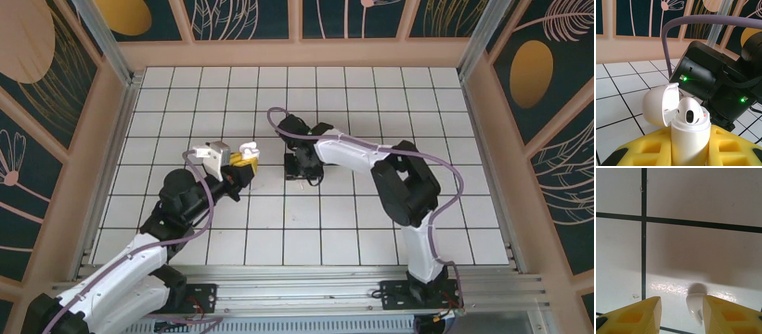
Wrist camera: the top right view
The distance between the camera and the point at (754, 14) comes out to 68.2 cm.
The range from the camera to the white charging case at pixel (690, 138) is 6.3 cm.
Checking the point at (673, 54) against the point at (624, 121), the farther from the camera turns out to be the point at (673, 54).
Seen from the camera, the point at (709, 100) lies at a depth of 21.3 cm.
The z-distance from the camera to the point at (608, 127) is 33.1 cm.
